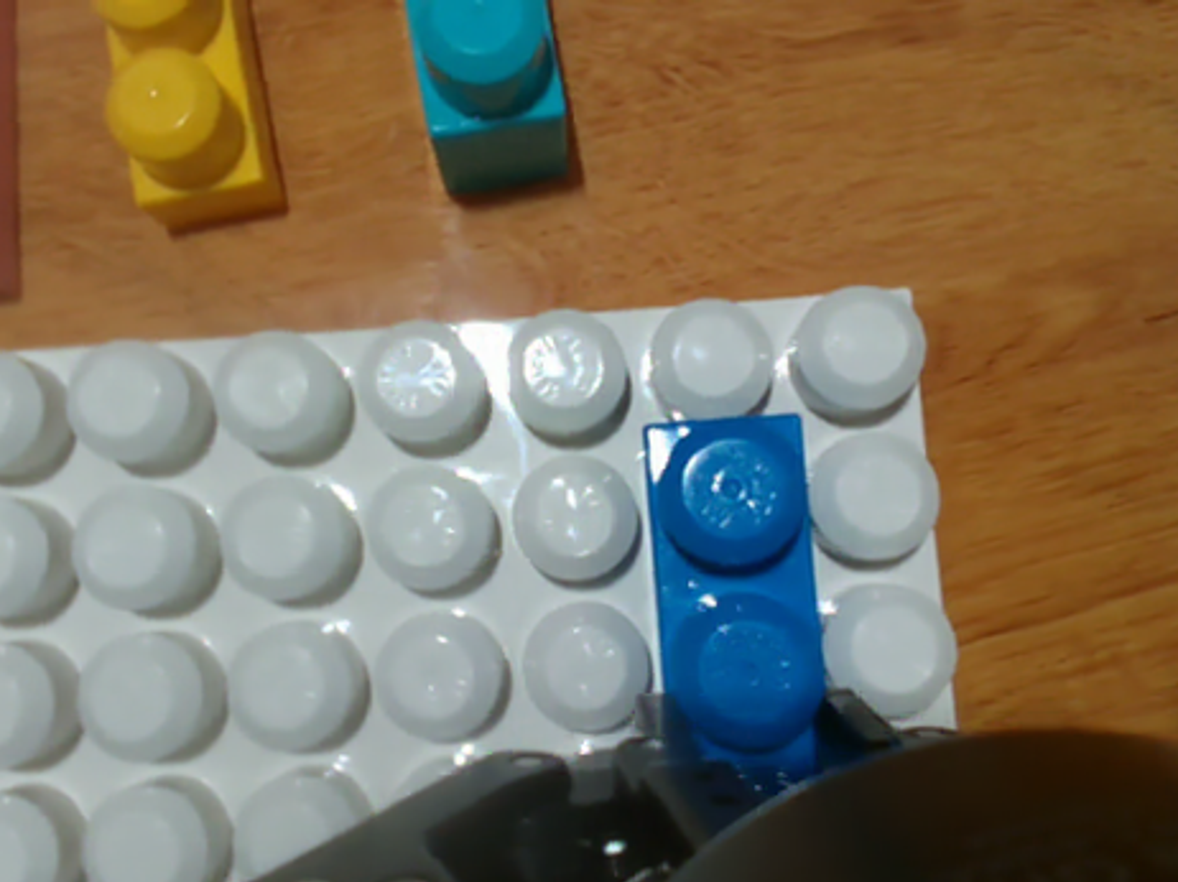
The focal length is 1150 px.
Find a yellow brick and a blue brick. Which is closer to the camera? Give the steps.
Yellow brick: pixel (230, 195), depth ≈ 28.0 cm
Blue brick: pixel (462, 80), depth ≈ 24.0 cm
Comparison: 24.0 < 28.0
Answer: blue brick
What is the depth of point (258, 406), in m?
0.244
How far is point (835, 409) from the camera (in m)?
0.224
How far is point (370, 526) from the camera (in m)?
0.250
